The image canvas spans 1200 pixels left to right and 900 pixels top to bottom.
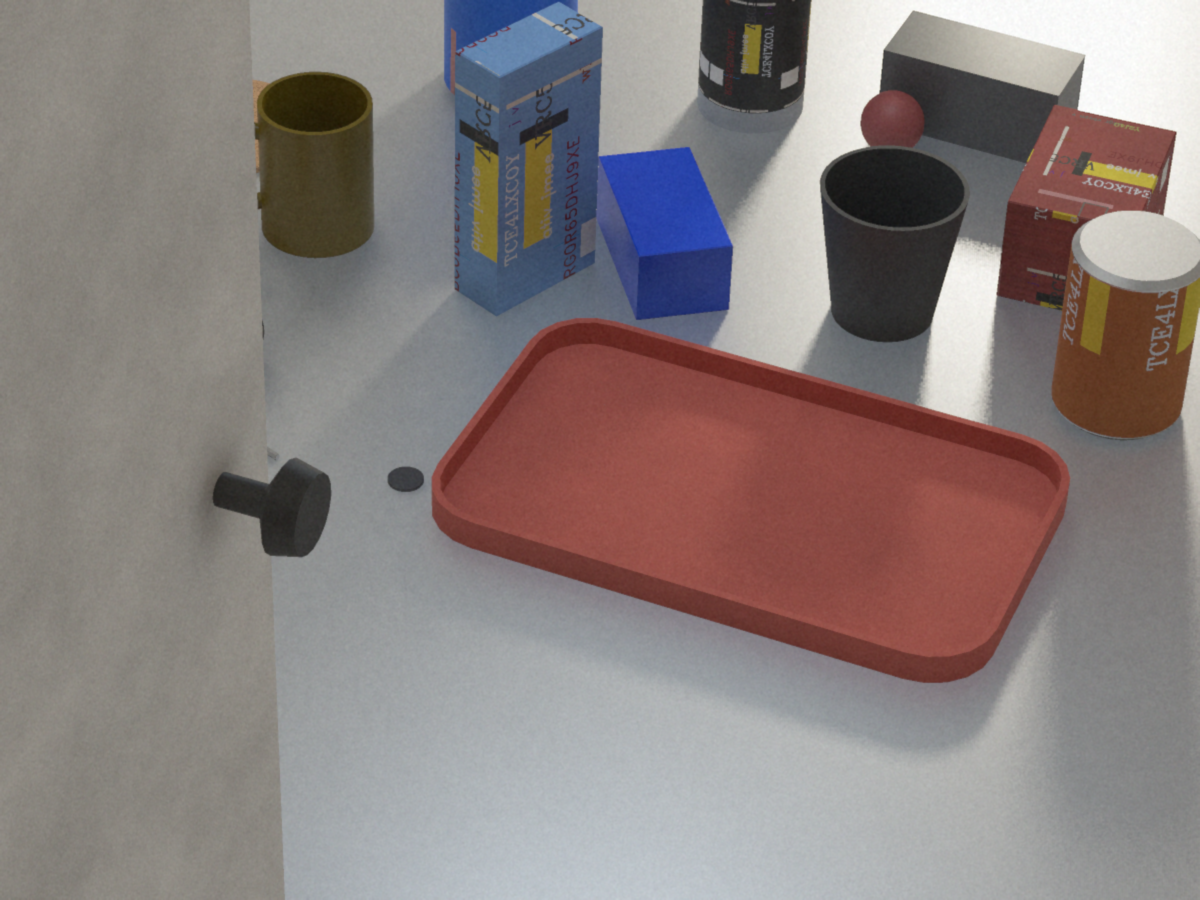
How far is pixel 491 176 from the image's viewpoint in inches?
76.49

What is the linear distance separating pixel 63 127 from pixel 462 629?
39.48 inches

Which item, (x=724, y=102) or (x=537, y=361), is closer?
(x=537, y=361)

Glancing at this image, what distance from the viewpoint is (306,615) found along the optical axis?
1793 millimetres

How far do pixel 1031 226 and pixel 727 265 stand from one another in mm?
177

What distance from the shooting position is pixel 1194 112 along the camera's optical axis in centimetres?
219.2

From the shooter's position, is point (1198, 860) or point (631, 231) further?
point (631, 231)

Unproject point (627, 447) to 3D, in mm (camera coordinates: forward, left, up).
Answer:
(1905, -15, 1)

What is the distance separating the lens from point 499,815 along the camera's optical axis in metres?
1.683

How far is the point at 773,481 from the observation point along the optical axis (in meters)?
1.886

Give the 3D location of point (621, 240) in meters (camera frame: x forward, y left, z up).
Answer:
(2.015, -0.013, 0.122)

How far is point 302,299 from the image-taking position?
200.8cm

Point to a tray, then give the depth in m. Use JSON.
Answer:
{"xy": [755, 497], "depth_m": 1.874}

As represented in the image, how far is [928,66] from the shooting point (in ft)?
6.990

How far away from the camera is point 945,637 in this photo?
179.0 cm

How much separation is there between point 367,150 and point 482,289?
10.8cm

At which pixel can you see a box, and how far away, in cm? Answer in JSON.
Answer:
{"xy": [526, 157], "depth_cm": 194.8}

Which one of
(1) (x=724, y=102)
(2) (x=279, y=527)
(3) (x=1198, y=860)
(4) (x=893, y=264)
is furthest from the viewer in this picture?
(1) (x=724, y=102)

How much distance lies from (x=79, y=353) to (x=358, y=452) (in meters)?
1.059
